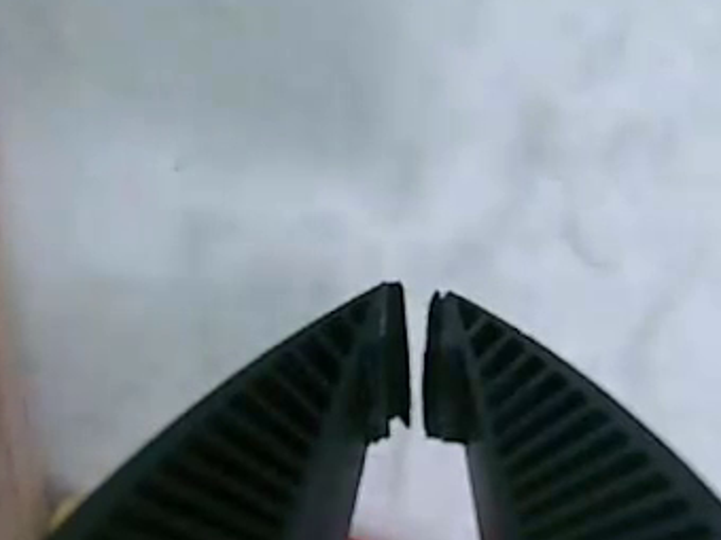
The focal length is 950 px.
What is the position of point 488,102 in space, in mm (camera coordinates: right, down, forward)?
(19, -25, 140)

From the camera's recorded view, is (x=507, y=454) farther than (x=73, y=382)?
No

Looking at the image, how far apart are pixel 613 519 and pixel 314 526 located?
0.030 meters

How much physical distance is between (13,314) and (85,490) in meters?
0.034

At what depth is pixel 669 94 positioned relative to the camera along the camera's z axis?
0.445ft

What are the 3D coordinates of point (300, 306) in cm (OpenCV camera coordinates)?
(-1.0, 0.6, 15.7)

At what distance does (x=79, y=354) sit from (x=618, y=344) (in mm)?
88

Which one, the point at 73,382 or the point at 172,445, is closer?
the point at 172,445

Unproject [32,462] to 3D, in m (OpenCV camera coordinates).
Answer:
(-0.054, 0.032, 0.172)

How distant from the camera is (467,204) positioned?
14.6 centimetres

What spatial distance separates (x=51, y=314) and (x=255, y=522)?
0.082 metres

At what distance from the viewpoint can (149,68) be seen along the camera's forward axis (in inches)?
5.74

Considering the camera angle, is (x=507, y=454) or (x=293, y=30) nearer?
(x=507, y=454)

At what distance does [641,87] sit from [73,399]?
10.6 cm

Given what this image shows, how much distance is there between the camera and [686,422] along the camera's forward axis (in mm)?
155

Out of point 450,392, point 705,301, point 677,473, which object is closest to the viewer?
point 677,473

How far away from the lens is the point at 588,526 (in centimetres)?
8.8

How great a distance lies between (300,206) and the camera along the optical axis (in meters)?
0.151

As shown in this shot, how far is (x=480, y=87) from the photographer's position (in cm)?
13.9

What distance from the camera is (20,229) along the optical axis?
159mm

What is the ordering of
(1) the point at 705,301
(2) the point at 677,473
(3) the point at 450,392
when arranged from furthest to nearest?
(1) the point at 705,301
(3) the point at 450,392
(2) the point at 677,473

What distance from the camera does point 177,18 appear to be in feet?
0.467

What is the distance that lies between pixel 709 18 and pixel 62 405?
12.2 cm
